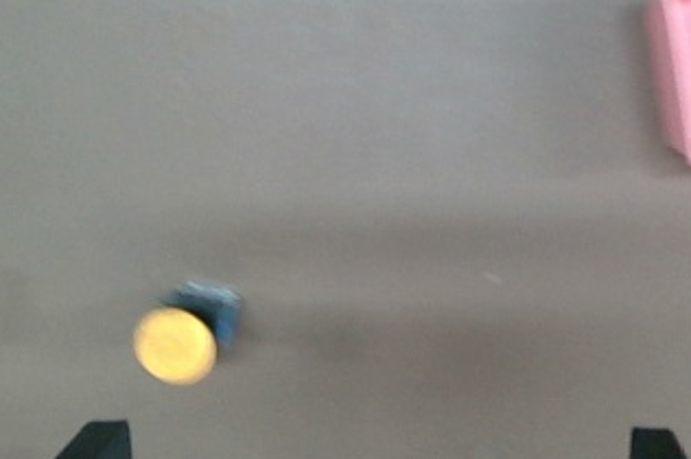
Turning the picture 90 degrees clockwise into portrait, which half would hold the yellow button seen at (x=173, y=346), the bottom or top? Top
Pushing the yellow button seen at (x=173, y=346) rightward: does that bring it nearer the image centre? Yes
